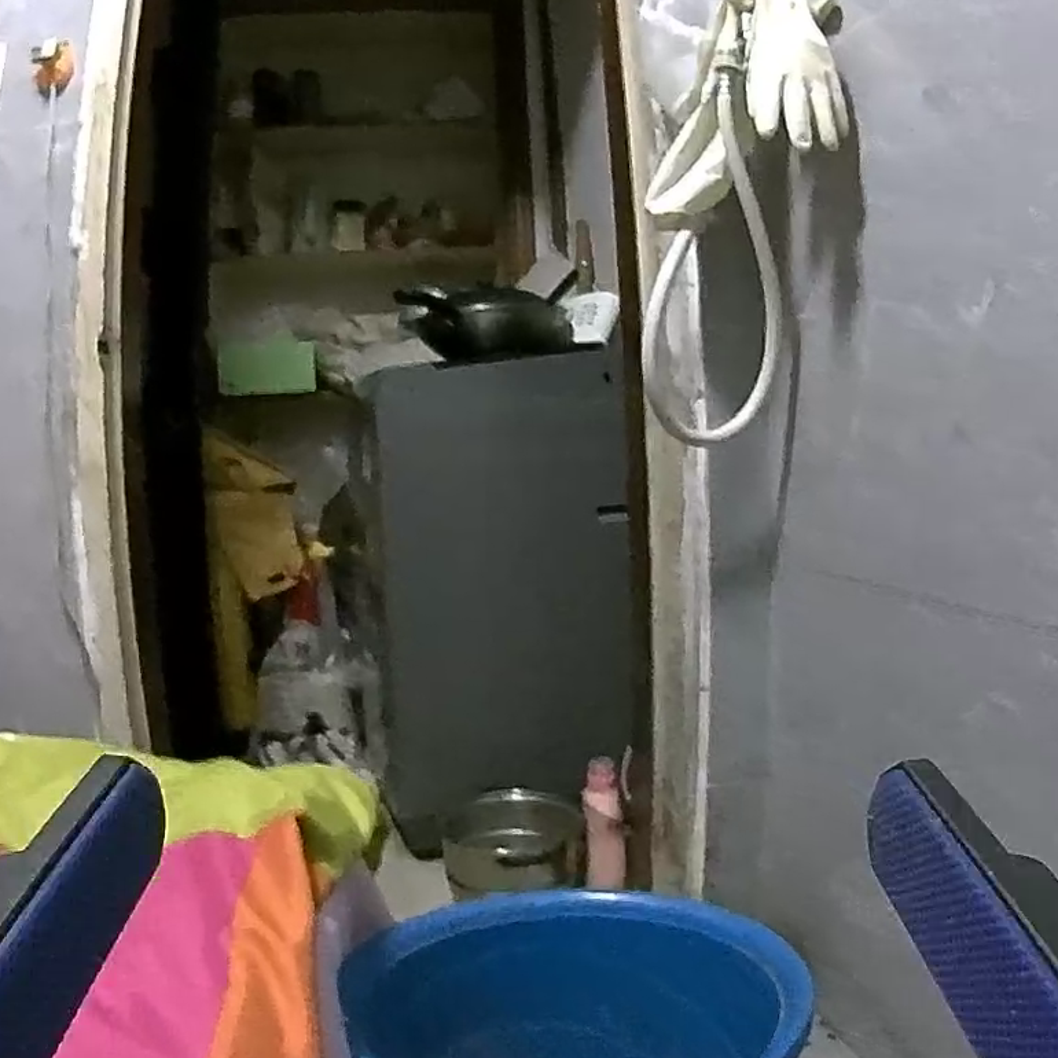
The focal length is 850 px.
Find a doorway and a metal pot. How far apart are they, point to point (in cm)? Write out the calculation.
Doorway: at (302, 57), depth ~ 212.6 cm
Metal pot: at (470, 323), depth ~ 154.6 cm
Gap in the image plane ~ 109.2 cm
Depth gap = 212.6 - 154.6 = 58.0 cm
Straight-line distance = sqrt(gap in the image plane**2 + depth gap**2) = sqrt(109.2**2 + 58.0**2) = 123.6 cm
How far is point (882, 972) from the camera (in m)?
0.76
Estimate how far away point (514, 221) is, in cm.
219.3
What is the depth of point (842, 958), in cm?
84.6
